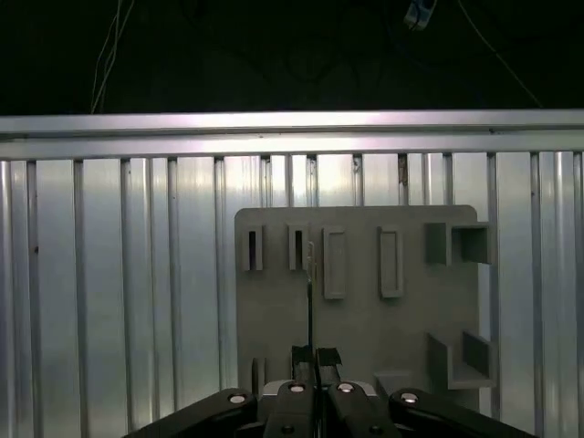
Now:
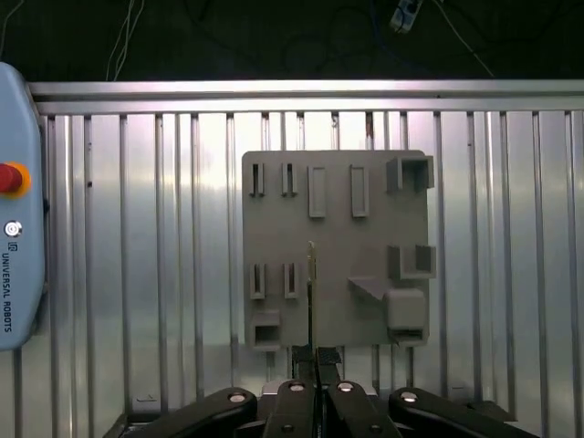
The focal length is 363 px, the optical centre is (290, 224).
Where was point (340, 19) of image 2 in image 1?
[350, 16]
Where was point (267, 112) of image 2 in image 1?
[268, 155]
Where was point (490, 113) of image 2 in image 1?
[561, 154]
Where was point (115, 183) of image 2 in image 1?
[69, 248]
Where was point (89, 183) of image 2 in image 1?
[36, 249]
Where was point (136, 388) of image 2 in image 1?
out of view
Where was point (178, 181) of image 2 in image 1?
[151, 244]
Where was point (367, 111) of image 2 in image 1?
[400, 153]
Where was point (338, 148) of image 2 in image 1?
[361, 202]
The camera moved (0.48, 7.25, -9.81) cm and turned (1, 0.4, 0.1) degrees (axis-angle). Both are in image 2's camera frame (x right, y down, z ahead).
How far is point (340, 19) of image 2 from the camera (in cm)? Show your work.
Match in image 1: (350, 16)
Lens distortion: small
With the camera's turn undone = (350, 16) rotated by (-1, -0.4, -0.1) degrees = (346, 24)
Parallax in x = 346 - 340 = 6 px, too small to triangulate
Depth ≈ 124.2 cm
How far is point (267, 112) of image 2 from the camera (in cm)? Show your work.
Match in image 1: (268, 155)
Lens distortion: small
With the camera's turn undone = (268, 155) rotated by (-1, -0.4, -0.1) degrees = (265, 162)
Parallax in y = 162 - 112 = 50 px
Pixels from centre = 162 - 224 = -62 px
Depth = (focal length · move down - pixels from centre · move ahead) / parallax = (363 · 7.25 - (-62) · (-9.81)) / 50 = (2631.75 - 608.22) / 50 = 2023.53 / 50 = 40.5 cm
